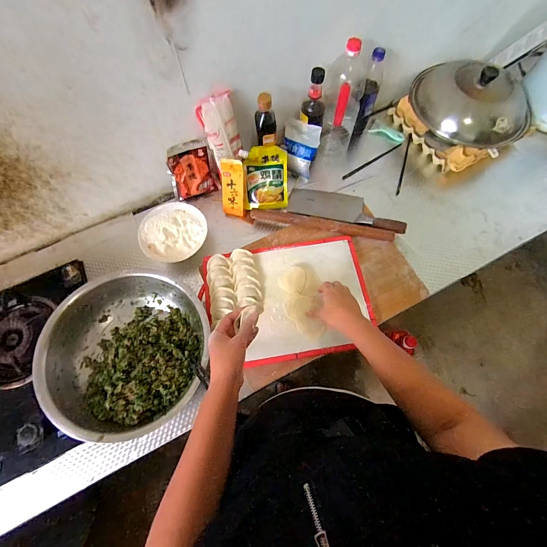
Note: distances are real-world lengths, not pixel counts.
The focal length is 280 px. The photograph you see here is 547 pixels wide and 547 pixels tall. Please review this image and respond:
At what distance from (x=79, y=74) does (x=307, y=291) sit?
23.64 inches

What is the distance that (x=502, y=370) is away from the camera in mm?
1382

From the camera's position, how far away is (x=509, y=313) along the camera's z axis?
147.4 cm

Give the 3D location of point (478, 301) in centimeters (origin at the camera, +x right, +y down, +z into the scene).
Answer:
(110.5, 15.2, 149.2)

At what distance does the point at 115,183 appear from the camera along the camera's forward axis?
2.313 feet

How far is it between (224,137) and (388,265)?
51.7cm

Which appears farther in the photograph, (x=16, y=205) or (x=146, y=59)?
(x=16, y=205)

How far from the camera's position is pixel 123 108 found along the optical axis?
0.567 metres

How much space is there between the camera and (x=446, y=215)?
77.7cm

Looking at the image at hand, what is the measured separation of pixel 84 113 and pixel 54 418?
1.914 ft

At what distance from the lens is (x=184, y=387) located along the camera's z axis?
1.906ft

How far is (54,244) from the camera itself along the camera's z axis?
76.8 centimetres

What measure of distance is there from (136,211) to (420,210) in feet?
2.658

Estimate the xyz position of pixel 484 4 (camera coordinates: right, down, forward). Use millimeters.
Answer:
(628, -802, 826)

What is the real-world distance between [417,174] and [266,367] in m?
0.723

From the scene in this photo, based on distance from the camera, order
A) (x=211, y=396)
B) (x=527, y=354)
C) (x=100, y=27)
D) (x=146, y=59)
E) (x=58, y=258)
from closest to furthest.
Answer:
1. (x=211, y=396)
2. (x=100, y=27)
3. (x=146, y=59)
4. (x=58, y=258)
5. (x=527, y=354)

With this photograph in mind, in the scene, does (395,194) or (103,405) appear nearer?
(103,405)

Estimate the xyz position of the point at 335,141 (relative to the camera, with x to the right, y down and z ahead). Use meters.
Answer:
(0.192, -0.411, 0.862)

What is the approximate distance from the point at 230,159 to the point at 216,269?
27.2 centimetres

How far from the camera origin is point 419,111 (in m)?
0.805

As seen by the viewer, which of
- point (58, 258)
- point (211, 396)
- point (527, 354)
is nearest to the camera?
point (211, 396)

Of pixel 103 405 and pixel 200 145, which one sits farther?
pixel 200 145

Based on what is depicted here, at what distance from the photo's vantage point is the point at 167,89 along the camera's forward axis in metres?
0.564
